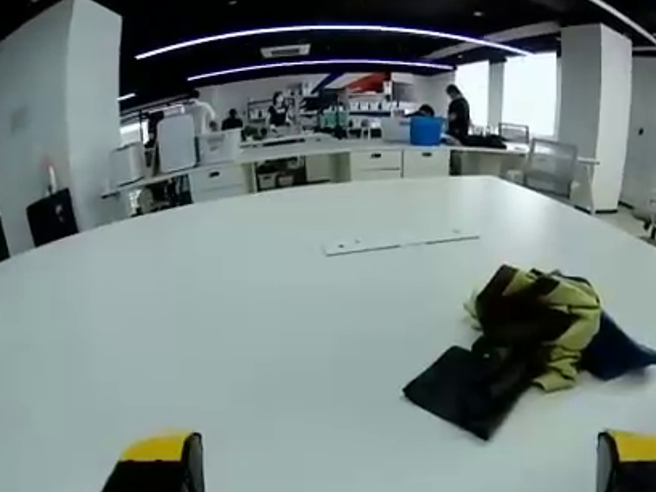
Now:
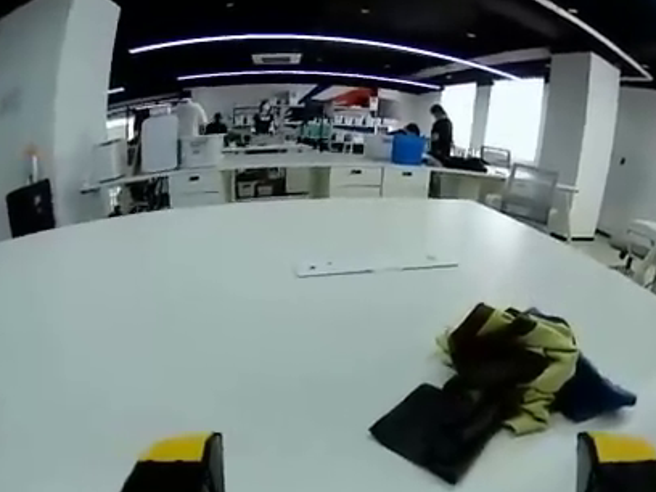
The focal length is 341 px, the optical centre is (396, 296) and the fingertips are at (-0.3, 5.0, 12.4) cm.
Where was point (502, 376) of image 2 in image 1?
[527, 334]
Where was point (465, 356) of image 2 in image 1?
[491, 317]
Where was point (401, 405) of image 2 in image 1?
[431, 368]
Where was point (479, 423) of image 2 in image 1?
[507, 380]
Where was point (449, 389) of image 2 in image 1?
[477, 349]
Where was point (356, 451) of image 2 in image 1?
[388, 412]
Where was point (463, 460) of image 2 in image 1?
[495, 416]
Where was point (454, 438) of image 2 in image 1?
[484, 394]
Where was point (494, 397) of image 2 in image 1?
[521, 355]
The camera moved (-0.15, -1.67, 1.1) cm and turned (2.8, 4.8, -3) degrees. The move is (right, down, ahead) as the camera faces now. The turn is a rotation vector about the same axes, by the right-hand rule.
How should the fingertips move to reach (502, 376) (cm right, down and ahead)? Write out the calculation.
In image 1: (527, 334)
Lens distortion: too large to triangulate
Estimated depth ~ 29.0 cm
Right of the camera ~ 9.5 cm
Down from the camera ~ 7.3 cm
From the fingertips = (right, down, depth) - fingertips = (9.5, 7.3, 29.0) - (-0.3, 5.0, 12.4) = (9.8, 2.3, 16.6) cm
Would the fingertips close on that exact spot? no
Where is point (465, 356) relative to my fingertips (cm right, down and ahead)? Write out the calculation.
In image 1: (491, 317)
Lens distortion: small
With the camera's turn undone = (491, 317) rotated by (-2.8, -4.8, 3) degrees = (460, 337)
Disparity in y = 337 - 356 = -19 px
Pixels from centre = 337 - 296 = 41 px
Depth = (focal length * move down - pixels from centre * move ahead) / disparity = (341 * (-1.67) - 41 * 1.1) / (-19) = (-569.47 - 45.1) / (-19) = -614.57 / (-19) = 32.3 cm
Right of the camera ~ 6.7 cm
Down from the camera ~ 5.8 cm
From the fingertips = (right, down, depth) - fingertips = (6.7, 5.8, 32.3) - (-0.3, 5.0, 12.4) = (7.0, 0.8, 19.9) cm
Would the fingertips close on that exact spot? no
